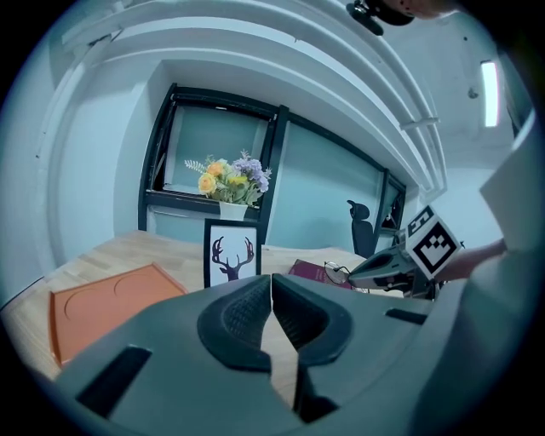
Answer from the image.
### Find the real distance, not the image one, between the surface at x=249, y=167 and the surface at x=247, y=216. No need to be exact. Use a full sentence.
The surface at x=249, y=167 and the surface at x=247, y=216 are 63 cm apart.

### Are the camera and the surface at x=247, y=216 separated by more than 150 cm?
No

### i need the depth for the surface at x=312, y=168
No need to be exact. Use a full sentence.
Measured from the camera, the surface at x=312, y=168 is 113 cm away.

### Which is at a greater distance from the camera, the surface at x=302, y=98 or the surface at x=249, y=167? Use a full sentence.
Between the surface at x=249, y=167 and the surface at x=302, y=98, the one that lies farther from the camera is the surface at x=302, y=98.

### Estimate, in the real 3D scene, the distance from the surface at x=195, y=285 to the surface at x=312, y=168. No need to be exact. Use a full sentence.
From the surface at x=195, y=285 to the surface at x=312, y=168 it is 120 cm.

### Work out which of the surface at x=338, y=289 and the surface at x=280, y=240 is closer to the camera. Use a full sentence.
Of the surface at x=338, y=289 and the surface at x=280, y=240, the one in front from the camera's view is the surface at x=338, y=289.

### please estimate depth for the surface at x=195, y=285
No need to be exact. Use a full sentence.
The z-distance from the camera to the surface at x=195, y=285 is 30 cm.

